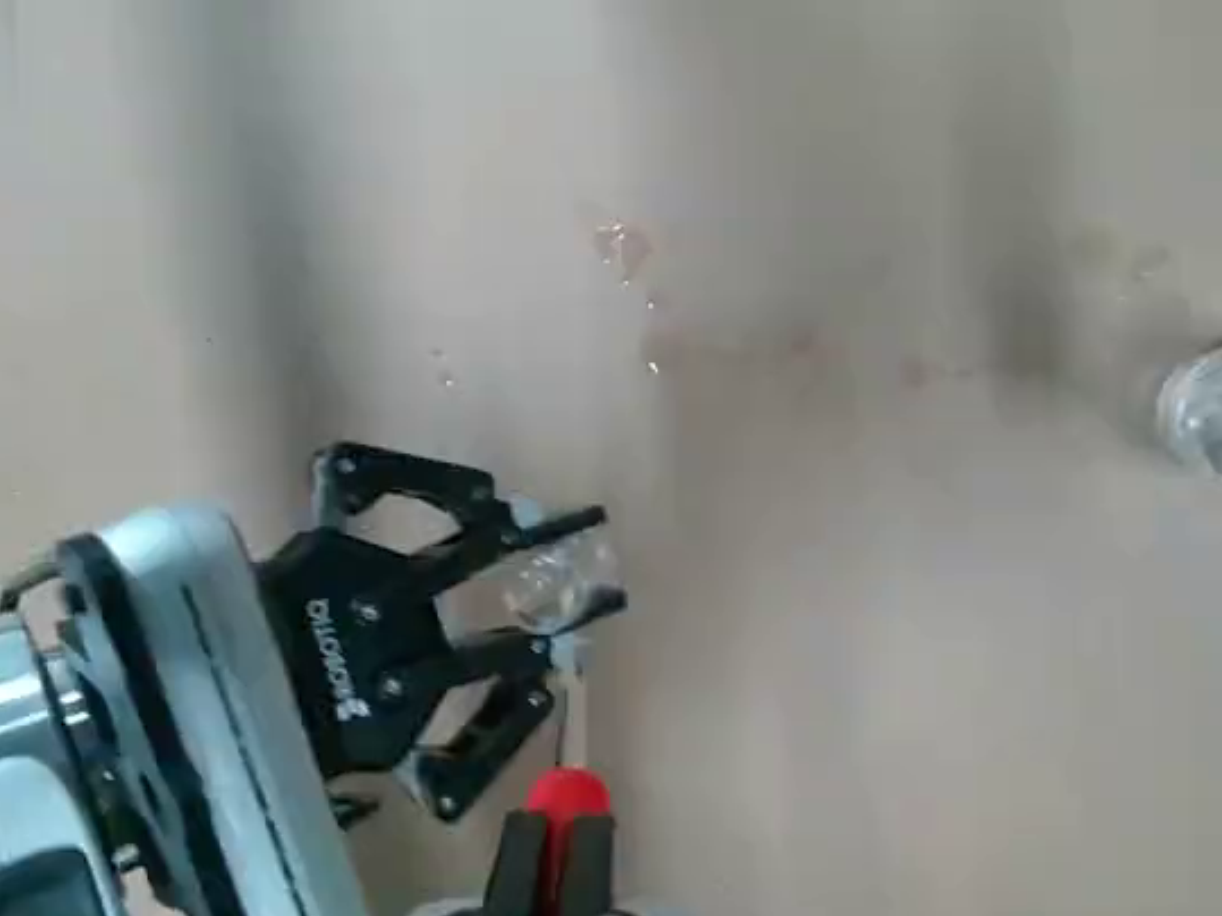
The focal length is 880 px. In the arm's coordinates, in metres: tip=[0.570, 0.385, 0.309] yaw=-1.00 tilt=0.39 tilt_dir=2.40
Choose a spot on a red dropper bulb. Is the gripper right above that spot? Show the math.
Red dropper bulb: pixel (565, 794)
Where the gripper would land: (831, 532)
Gap right in the picture: about 0.000 m
Gap up in the picture: about 0.012 m (measured parallel to the ground, though from here the point appears below the landing spot)
Picture right, in the arm's axes = (cos(yaw), sin(yaw)) = (cos(-1.00), sin(-1.00)) = (0.540, -0.841)
Picture up, in the arm's axes = (-sin(yaw), cos(yaw)) = (0.841, 0.540)
Move = gap right * picture right + gap up * picture up = 0.000 * (0.540, -0.841) + 0.012 * (0.841, 0.540) = (0.010, 0.006) m
Goal = tip + move = (0.570, 0.385) + (0.010, 0.006) = (0.580, 0.391) m
Length of the move = sqrt(0.010^2 + 0.006^2) = 0.012 m
Lined up (within 0.02 m)? 0.012 < 0.02, so yes
